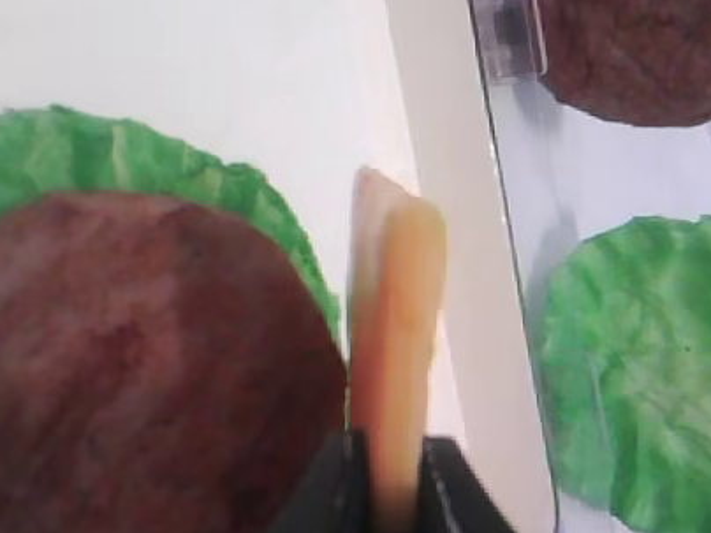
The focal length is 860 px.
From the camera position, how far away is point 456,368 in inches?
10.72

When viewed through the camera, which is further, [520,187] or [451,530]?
[520,187]

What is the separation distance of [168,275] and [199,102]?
0.230ft

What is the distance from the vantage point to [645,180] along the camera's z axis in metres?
0.36

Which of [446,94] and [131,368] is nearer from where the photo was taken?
[131,368]

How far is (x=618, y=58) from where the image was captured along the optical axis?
0.27 m

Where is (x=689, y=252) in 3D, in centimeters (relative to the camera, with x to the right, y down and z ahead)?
(10.7, -0.5, 27.4)

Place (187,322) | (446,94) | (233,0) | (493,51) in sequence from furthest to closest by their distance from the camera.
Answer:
(493,51), (446,94), (233,0), (187,322)

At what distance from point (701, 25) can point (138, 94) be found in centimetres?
16.1

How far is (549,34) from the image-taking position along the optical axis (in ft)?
0.93

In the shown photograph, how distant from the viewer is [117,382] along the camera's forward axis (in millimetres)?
151

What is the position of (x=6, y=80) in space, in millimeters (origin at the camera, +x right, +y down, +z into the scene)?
(-72, -39, 183)

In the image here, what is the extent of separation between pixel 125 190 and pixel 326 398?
5.8cm

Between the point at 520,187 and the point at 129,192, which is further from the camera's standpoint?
the point at 520,187

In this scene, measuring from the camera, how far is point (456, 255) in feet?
0.86

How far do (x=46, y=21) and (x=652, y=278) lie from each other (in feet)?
0.65

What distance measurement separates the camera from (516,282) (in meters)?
0.26

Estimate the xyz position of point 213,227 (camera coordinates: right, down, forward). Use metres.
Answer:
(-0.027, -0.007, 0.163)

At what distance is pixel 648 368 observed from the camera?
0.29 m

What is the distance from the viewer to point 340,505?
9.4 cm

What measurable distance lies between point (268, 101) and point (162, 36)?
0.03m

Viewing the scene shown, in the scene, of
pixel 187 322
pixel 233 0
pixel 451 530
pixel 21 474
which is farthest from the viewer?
pixel 233 0

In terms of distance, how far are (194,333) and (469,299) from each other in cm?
12.3
